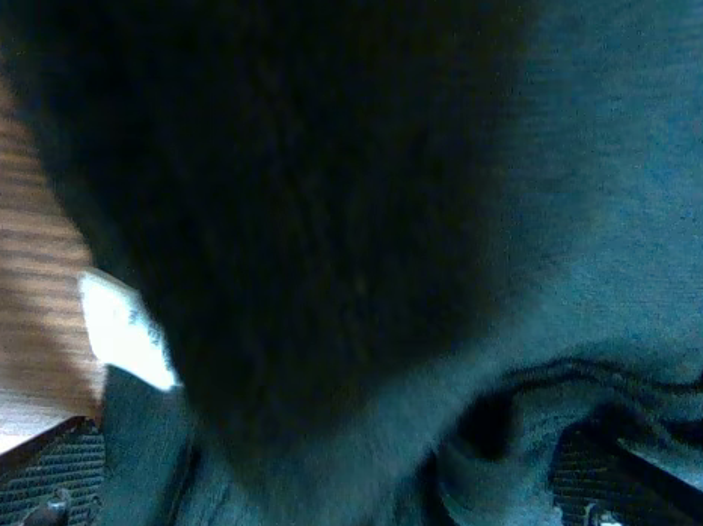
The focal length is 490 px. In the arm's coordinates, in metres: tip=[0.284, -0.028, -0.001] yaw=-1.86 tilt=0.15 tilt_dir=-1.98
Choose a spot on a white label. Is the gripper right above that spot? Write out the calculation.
White label: pixel (127, 344)
Spot straight below the gripper: (324, 428)
Offset right in the picture ≈ -0.035 m
Offset up in the picture ≈ 0.022 m
Picture right, in the arm's axes = (cos(yaw), sin(yaw)) = (cos(-1.86), sin(-1.86)) = (-0.285, -0.958)
Picture up, in the arm's axes = (-sin(yaw), cos(yaw)) = (0.958, -0.285)
Move = offset right × picture right + offset up × picture up = -0.035 × (-0.285, -0.958) + 0.022 × (0.958, -0.285) = (0.031, 0.027) m
Goal = tip + move = (0.284, -0.028) + (0.031, 0.027) = (0.315, -0.001) m
Length of the move = √(0.031² + 0.027²) = 0.041 m
Lined up (within 0.02 m)? 0.041 ≥ 0.02, so no
